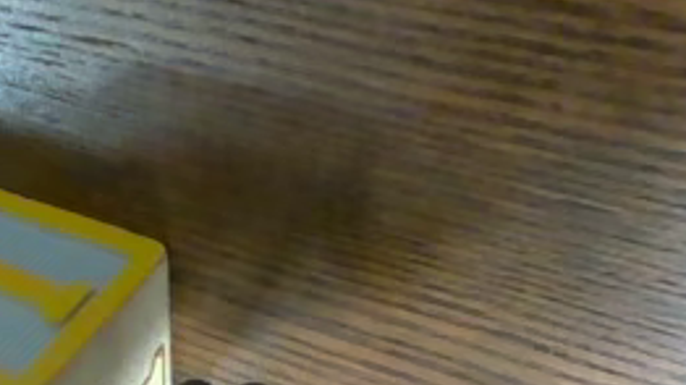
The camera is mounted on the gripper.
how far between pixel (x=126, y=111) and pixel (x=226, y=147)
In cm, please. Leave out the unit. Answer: 1.3
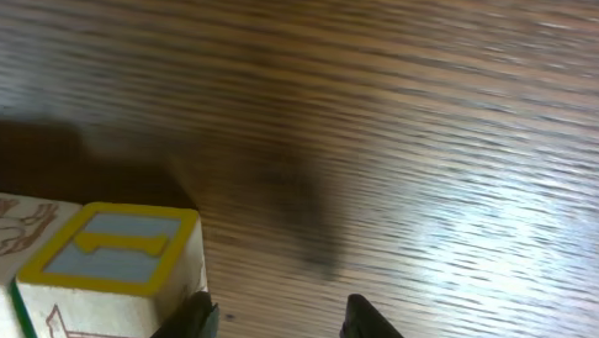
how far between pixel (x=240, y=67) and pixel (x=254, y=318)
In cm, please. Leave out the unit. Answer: 7.2
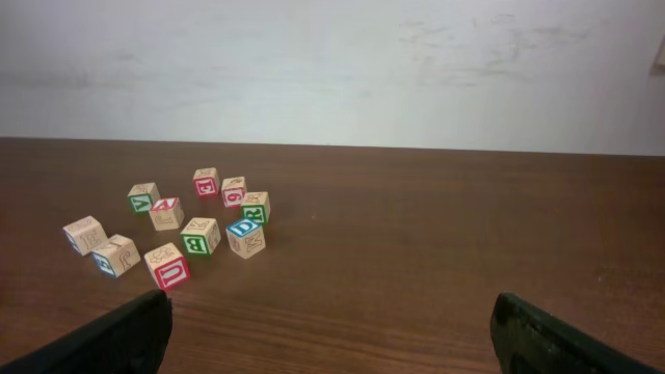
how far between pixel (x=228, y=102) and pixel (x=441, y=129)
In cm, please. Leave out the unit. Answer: 40.0
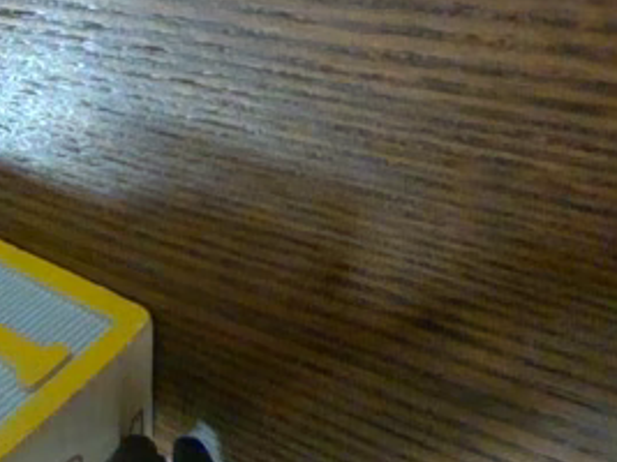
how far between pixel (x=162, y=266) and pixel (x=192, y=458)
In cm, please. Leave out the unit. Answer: 2.2
